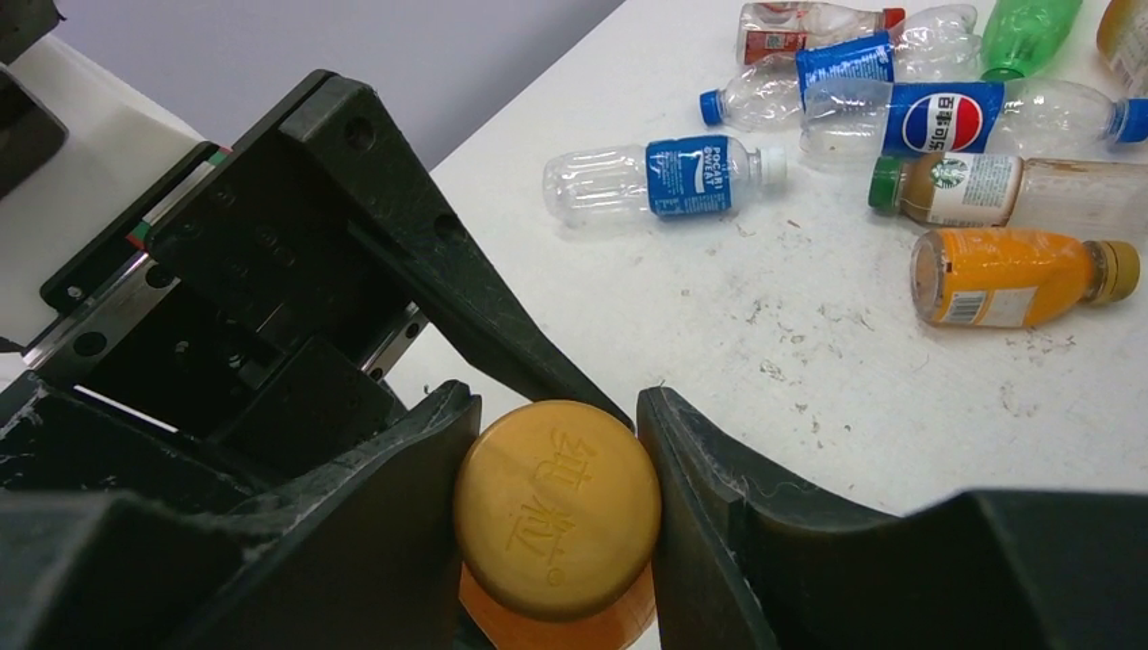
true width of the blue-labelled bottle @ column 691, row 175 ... 65mm
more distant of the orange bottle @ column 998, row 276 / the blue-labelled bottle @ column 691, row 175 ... The blue-labelled bottle
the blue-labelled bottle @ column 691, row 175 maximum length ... 220mm
